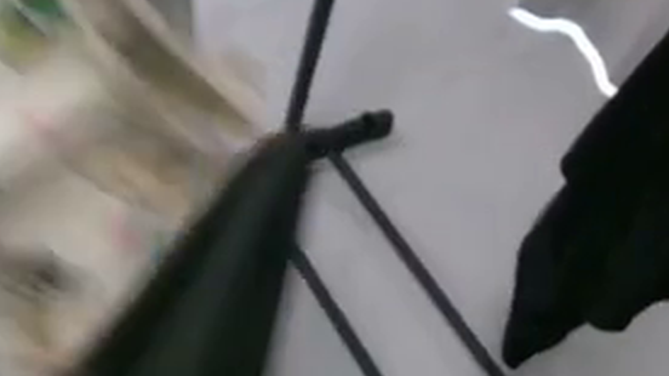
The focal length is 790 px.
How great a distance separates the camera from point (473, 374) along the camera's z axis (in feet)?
3.717

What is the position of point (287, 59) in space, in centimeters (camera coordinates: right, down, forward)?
(-7.6, -22.4, 139.7)

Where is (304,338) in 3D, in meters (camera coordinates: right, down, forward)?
(-0.037, 0.208, 1.125)

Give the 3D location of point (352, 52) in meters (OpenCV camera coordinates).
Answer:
(0.037, -0.248, 1.444)

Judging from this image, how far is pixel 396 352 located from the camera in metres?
1.134

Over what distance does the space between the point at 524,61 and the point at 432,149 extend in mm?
328

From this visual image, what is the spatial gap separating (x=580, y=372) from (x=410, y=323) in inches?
10.95

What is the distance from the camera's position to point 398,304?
1.178m

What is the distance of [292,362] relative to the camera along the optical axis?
1110 mm

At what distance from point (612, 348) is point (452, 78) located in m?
0.574

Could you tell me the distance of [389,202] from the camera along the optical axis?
50.41 inches

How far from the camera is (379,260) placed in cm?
121.4

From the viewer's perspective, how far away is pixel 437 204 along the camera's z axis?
129.6 cm

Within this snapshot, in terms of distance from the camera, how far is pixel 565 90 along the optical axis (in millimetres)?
1513

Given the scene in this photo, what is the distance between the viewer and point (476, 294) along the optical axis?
3.982 ft
